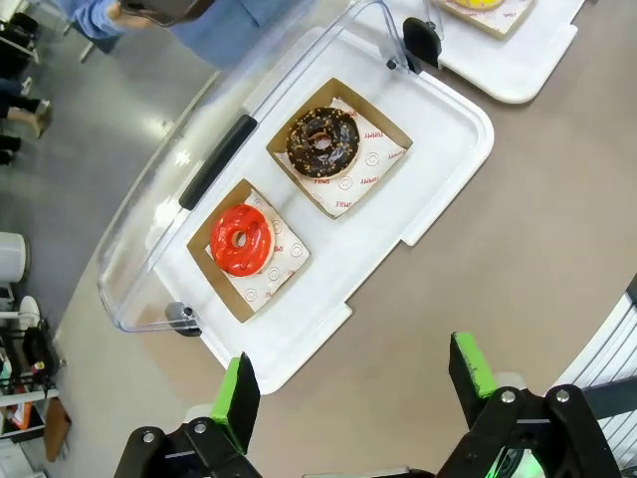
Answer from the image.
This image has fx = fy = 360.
In the depth comparison of point (62, 95) and point (40, 59), the closer one is point (62, 95).
Seen from the camera, of point (402, 243) and point (92, 167) the further one is point (92, 167).
The additional distance from the camera to point (20, 295), beyond point (399, 272), is 5.8 feet.
